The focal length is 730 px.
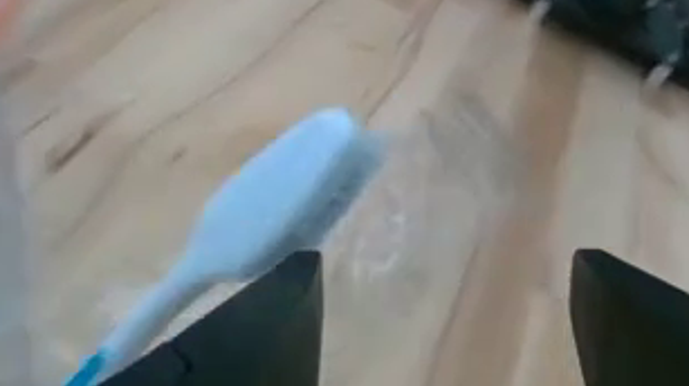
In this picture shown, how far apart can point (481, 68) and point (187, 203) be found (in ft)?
0.793

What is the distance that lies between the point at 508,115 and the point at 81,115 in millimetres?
249

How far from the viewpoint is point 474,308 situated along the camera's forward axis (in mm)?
329

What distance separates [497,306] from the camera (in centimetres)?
33.3

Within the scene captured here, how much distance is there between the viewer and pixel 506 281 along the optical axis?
1.139 feet

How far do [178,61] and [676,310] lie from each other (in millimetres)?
332

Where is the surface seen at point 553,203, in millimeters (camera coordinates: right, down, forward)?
(117, 5, 402)

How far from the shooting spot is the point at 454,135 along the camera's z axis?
16.33 inches

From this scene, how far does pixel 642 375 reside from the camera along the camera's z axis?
0.270 ft

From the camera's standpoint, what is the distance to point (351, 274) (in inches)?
12.57

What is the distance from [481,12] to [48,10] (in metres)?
0.301

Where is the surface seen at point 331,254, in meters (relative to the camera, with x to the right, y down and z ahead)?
(-0.005, 0.027, 0.323)

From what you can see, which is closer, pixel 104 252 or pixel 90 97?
pixel 104 252

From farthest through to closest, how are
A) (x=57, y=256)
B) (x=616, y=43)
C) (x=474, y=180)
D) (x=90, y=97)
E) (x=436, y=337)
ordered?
(x=616, y=43)
(x=474, y=180)
(x=90, y=97)
(x=436, y=337)
(x=57, y=256)

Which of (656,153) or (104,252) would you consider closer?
(104,252)

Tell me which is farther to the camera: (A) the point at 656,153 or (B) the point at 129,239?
(A) the point at 656,153

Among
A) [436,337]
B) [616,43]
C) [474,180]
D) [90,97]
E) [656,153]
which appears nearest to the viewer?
[436,337]

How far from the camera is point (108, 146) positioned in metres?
0.324

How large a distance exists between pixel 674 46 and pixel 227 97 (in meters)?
0.363

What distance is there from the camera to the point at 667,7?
551 millimetres

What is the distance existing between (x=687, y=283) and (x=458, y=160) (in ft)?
0.470

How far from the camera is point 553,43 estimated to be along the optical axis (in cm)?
53.7

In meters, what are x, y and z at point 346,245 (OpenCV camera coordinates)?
(0.002, 0.023, 0.330)
